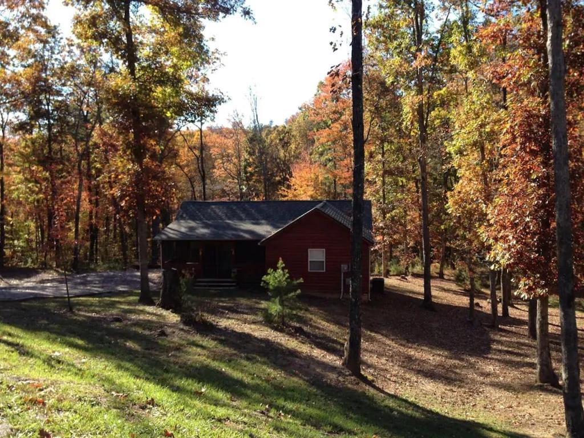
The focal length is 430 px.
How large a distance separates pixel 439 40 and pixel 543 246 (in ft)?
46.7

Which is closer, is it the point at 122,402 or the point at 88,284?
the point at 122,402

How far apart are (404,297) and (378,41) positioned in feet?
44.2

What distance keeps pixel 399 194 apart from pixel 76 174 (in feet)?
80.7

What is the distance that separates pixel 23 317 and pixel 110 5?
35.3ft

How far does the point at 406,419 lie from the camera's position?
9156 millimetres

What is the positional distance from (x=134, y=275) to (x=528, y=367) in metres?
22.3

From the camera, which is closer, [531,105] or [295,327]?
[531,105]

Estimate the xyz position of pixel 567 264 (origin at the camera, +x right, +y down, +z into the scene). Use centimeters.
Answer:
(518, 86, 816)

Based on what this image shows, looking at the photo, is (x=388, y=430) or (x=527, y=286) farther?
(x=527, y=286)

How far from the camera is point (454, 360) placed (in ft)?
50.3

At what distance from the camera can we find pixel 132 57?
1548 cm

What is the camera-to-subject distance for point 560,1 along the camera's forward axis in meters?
8.23

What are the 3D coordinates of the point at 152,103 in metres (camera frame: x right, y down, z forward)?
(-4.98, -4.12, 15.50)

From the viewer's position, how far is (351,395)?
10.2 m

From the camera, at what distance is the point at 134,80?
49.8 ft

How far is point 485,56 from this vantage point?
17.7 m

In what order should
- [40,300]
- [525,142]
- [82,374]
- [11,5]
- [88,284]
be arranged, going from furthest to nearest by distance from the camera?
1. [88,284]
2. [40,300]
3. [11,5]
4. [525,142]
5. [82,374]

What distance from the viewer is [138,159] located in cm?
1572

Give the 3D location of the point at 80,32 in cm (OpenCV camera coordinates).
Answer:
(-740, -652, 1520)

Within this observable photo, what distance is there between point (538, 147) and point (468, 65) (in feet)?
29.8

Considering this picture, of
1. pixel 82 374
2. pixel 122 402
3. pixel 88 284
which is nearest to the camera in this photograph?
pixel 122 402

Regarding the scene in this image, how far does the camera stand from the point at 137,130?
50.6 ft
